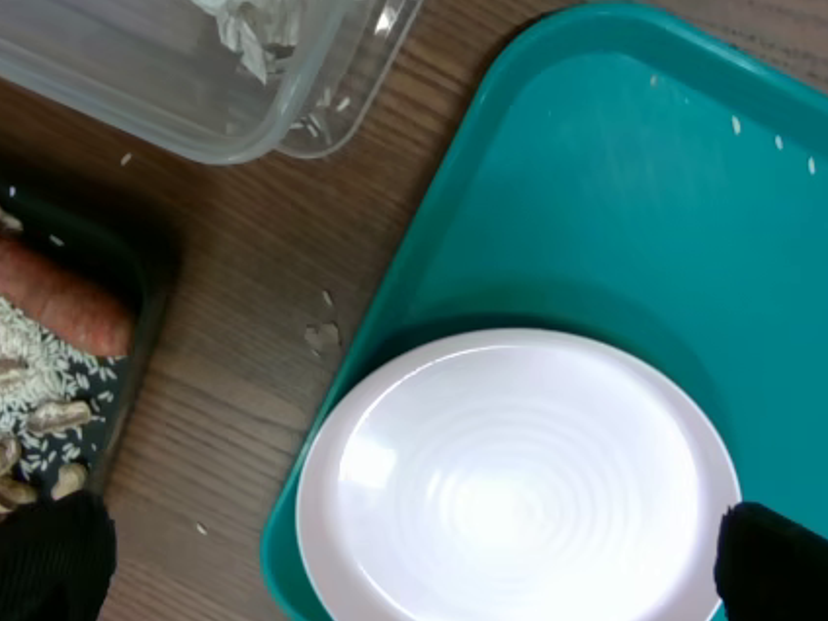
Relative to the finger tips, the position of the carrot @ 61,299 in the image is higher.
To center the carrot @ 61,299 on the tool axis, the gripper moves 13.9 centimetres to the left and 3.5 centimetres down.
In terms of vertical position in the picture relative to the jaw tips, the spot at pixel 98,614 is further down.
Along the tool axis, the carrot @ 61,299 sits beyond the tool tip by 15.1 centimetres.
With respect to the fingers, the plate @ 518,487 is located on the right.
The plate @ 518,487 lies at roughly 28.5 centimetres from the camera.
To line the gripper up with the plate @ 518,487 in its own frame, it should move 4.6 centimetres to the right and 12.7 centimetres down.
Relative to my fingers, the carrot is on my left.
